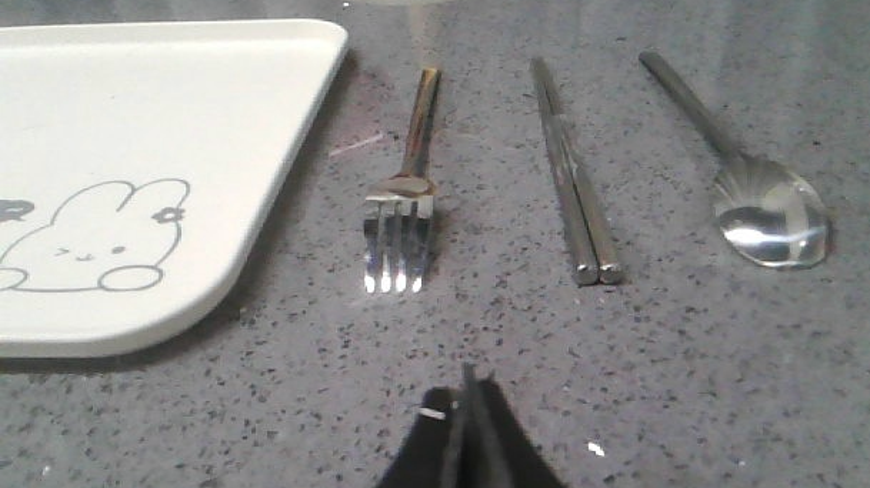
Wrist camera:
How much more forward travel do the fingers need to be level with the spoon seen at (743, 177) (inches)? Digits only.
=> 5.6
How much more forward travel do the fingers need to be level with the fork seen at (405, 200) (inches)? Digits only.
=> 4.7
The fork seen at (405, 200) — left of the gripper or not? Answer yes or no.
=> Yes
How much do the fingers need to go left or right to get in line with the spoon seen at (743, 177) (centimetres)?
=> 9.8 to the right
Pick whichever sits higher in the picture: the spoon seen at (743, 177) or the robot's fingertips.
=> The spoon seen at (743, 177)
